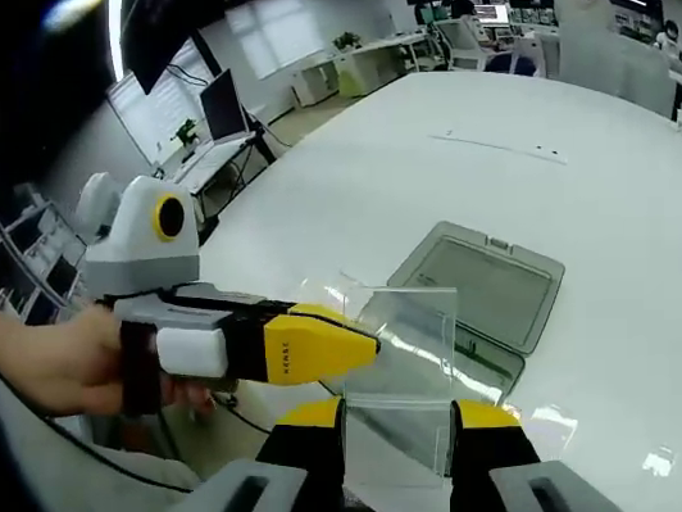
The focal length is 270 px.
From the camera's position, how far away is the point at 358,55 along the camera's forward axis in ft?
10.229

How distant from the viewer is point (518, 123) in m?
0.456

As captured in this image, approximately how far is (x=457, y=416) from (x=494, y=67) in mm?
2445

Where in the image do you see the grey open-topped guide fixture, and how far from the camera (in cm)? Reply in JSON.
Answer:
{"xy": [537, 280], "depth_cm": 22.4}

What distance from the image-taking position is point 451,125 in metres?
0.538

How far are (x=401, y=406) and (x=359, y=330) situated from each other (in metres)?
0.040

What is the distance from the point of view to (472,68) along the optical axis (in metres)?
1.648

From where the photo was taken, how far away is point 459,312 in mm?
240

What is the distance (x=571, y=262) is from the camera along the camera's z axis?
0.234m

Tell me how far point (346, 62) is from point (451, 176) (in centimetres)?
388.3

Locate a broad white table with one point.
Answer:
(623, 212)

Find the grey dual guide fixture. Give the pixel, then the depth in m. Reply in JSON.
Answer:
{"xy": [477, 288], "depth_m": 0.254}

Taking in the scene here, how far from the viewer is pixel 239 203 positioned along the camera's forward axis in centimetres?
70.8

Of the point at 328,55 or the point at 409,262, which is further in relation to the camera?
the point at 328,55

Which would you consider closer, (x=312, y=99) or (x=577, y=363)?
(x=577, y=363)

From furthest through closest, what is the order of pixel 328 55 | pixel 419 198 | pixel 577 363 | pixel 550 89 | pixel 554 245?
1. pixel 328 55
2. pixel 550 89
3. pixel 419 198
4. pixel 554 245
5. pixel 577 363

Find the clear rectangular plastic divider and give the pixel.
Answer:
(407, 354)

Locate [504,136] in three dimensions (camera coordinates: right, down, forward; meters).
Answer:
(0.319, -0.256, 0.440)

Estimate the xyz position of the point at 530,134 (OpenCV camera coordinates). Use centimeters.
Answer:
(37.4, -26.9, 41.8)

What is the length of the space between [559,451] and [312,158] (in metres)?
0.752

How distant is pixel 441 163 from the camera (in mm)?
451
